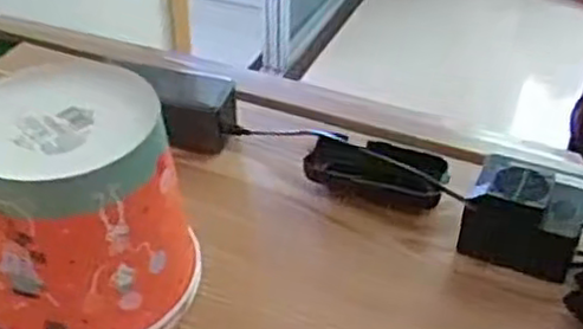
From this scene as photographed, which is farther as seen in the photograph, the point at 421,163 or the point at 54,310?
the point at 421,163

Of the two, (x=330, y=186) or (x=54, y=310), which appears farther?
(x=330, y=186)

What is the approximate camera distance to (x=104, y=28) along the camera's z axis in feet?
2.89

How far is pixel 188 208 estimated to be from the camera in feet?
2.09

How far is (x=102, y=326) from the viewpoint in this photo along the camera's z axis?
49.9 cm

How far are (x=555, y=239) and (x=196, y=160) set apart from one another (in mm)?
298

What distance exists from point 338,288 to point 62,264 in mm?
200

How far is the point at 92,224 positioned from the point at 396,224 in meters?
0.26

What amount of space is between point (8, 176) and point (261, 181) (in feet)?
0.86

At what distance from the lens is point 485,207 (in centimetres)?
58.7

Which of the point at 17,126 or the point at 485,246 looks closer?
the point at 17,126

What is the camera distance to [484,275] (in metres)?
0.58

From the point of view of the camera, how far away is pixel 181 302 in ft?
1.80

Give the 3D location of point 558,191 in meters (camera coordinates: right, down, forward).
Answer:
(0.187, 0.019, 0.585)

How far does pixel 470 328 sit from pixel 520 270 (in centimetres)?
6.8

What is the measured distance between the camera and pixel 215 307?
55.2 centimetres

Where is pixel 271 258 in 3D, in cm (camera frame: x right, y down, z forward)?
(-1.5, 7.0, 59.2)

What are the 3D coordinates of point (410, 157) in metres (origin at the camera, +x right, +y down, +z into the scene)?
(0.095, -0.005, 0.654)

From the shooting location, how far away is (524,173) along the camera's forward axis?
1.940ft

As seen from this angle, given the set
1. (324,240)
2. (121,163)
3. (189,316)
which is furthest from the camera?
(324,240)

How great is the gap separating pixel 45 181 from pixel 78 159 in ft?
0.10

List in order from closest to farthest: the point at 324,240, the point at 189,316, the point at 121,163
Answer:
1. the point at 121,163
2. the point at 189,316
3. the point at 324,240

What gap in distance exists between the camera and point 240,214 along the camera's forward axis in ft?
2.07
